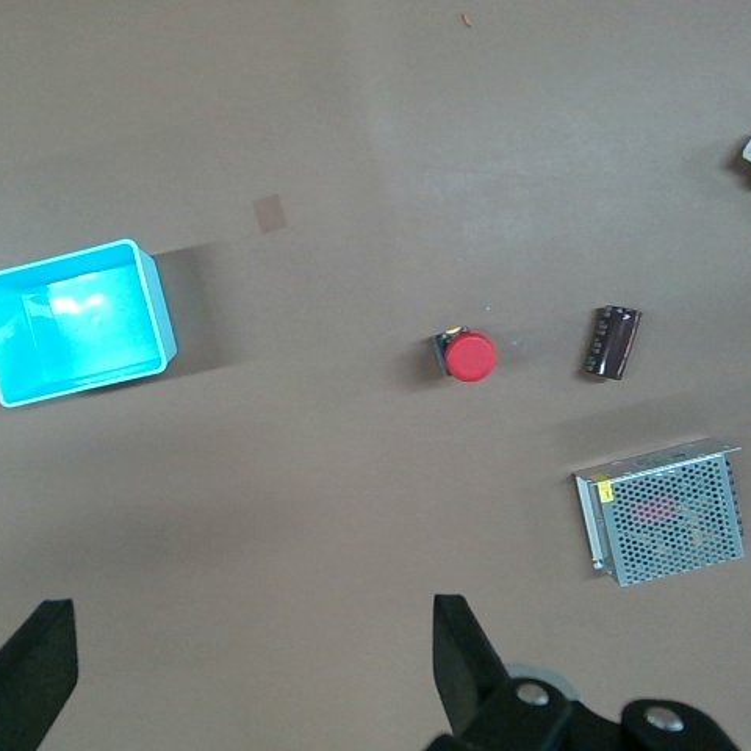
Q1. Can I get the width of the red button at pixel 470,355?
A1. Close to 0.040 meters.

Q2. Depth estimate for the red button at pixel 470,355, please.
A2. Close to 0.467 meters.

